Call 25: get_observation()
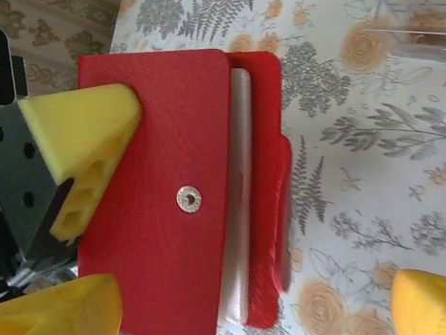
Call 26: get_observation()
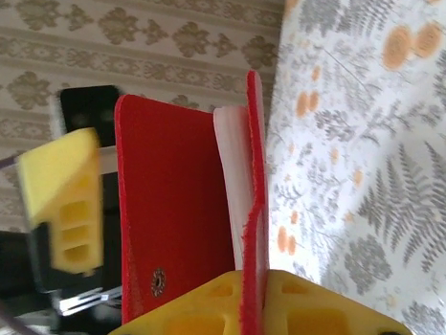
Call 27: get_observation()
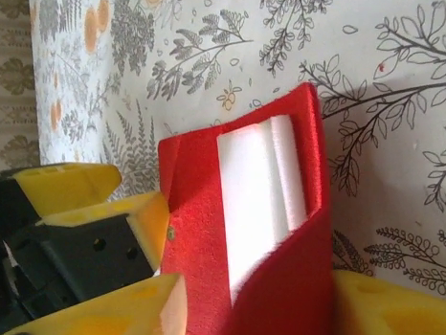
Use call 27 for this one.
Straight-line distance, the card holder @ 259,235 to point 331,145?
4.3 cm
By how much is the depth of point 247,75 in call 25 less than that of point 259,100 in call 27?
2.2 cm
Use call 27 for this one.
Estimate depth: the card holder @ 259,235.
13.7 cm
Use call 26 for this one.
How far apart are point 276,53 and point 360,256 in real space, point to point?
50.6 cm
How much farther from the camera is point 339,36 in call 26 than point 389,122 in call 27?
34.2 cm
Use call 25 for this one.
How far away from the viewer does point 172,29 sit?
49.3 cm
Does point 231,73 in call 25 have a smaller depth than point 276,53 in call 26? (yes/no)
yes
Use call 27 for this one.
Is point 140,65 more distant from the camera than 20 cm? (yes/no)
yes
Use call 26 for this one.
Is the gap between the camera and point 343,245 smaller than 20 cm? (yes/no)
no
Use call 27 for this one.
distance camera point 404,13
9.3 cm
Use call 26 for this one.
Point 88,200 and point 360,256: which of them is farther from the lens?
point 360,256
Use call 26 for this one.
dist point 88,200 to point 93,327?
17.0 cm
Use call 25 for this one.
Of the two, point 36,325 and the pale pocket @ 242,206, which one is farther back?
the pale pocket @ 242,206
